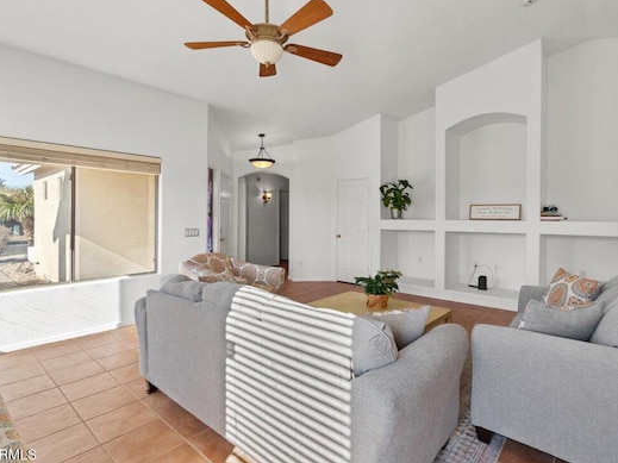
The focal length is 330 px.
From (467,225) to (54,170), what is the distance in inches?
207

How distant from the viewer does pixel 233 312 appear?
187 cm

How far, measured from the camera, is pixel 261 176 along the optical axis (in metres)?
8.96

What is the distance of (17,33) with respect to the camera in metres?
3.12

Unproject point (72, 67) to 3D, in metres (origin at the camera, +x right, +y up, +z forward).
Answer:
(-2.51, 1.76, 3.69)

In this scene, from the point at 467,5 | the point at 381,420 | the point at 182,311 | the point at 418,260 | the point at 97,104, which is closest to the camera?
the point at 381,420

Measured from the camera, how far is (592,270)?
438cm

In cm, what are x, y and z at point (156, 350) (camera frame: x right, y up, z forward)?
(-106, -83, 244)

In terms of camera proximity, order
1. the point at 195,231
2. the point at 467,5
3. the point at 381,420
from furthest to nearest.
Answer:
the point at 195,231 > the point at 467,5 > the point at 381,420

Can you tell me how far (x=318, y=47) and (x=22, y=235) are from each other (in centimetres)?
367

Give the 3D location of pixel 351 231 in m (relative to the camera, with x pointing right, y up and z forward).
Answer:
(0.86, 0.01, 6.54)

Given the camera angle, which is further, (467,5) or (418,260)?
(418,260)

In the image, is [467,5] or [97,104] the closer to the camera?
[467,5]

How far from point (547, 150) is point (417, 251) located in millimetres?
2648

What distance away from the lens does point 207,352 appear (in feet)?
6.50

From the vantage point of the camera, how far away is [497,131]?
5077 millimetres

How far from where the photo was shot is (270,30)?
2.34m

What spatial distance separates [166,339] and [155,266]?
253 centimetres

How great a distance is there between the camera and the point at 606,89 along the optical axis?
411 centimetres

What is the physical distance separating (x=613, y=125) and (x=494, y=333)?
430cm

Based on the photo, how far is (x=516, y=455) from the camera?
1791 mm

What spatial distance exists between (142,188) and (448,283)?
4.67 m

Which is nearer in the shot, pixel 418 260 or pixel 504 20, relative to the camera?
pixel 504 20
